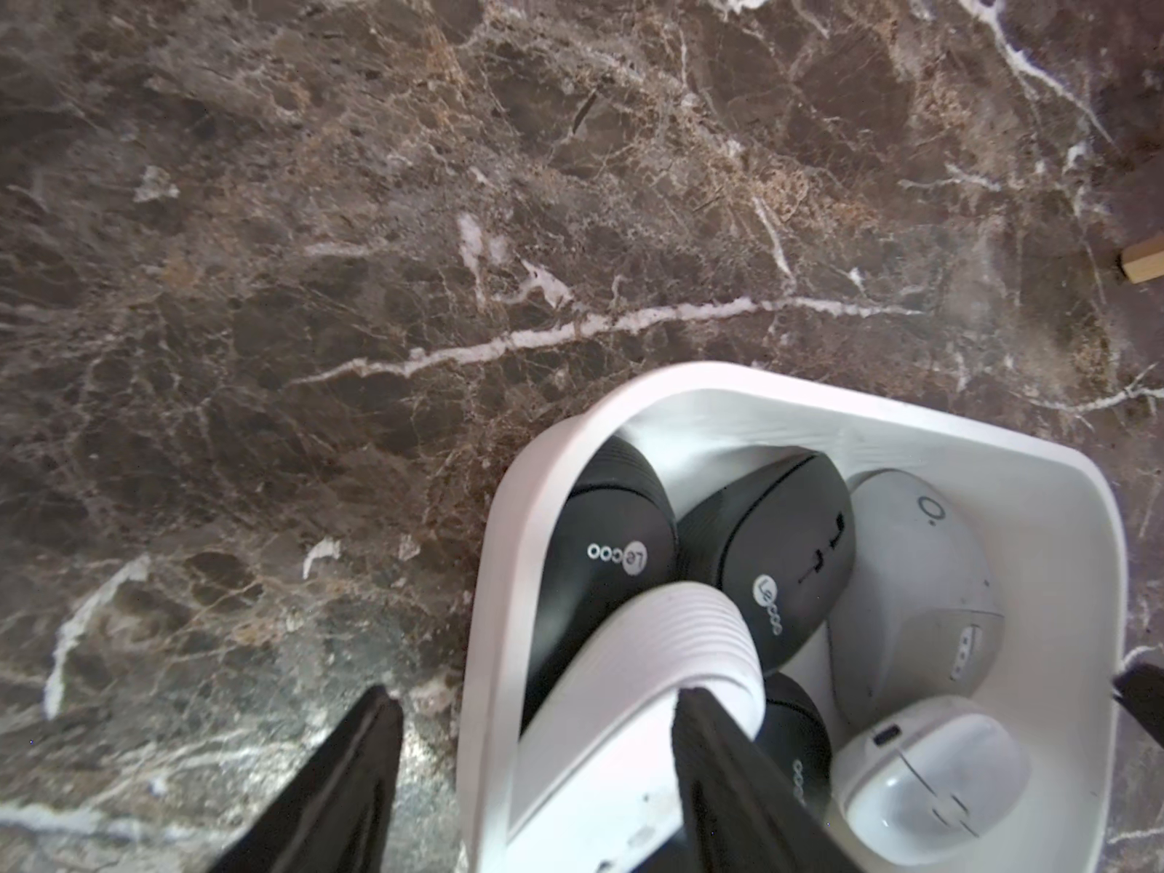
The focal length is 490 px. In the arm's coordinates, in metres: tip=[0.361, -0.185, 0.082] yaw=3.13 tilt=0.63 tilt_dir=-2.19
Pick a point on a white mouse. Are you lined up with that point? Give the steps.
White mouse: at (929, 777)
Going straight down, the gripper lands at: (458, 611)
Error right in the image ≈ 0.142 m
Error up in the image ≈ -0.051 m
Image right, in the arm's axes = (cos(yaw), sin(yaw)) = (cos(3.13), sin(3.13)) = (-1.000, 0.012)
Image up, in the arm's axes = (-sin(yaw), cos(yaw)) = (-0.012, -1.000)
Move = error right × image right + error up × image up = 0.142 × (-1.000, 0.012) + (-0.051) × (-0.012, -1.000) = (-0.141, 0.053) m
Goal = tip + move = (0.361, -0.185) + (-0.141, 0.053) = (0.220, -0.132) m
Length of the move = √((-0.141)² + 0.053²) = 0.151 m
Lined up (within 0.02 m)? 0.151 ≥ 0.02, so no
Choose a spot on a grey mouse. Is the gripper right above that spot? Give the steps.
Grey mouse: at (914, 626)
Going straight down, the gripper lands at: (458, 611)
Error right in the image ≈ 0.168 m
Error up in the image ≈ -0.015 m
Image right, in the arm's axes = (cos(yaw), sin(yaw)) = (cos(3.13), sin(3.13)) = (-1.000, 0.012)
Image up, in the arm's axes = (-sin(yaw), cos(yaw)) = (-0.012, -1.000)
Move = error right × image right + error up × image up = 0.168 × (-1.000, 0.012) + (-0.015) × (-0.012, -1.000) = (-0.168, 0.017) m
Goal = tip + move = (0.361, -0.185) + (-0.168, 0.017) = (0.193, -0.168) m
Length of the move = √((-0.168)² + 0.017²) = 0.169 m
Lined up (within 0.02 m)? 0.169 ≥ 0.02, so no
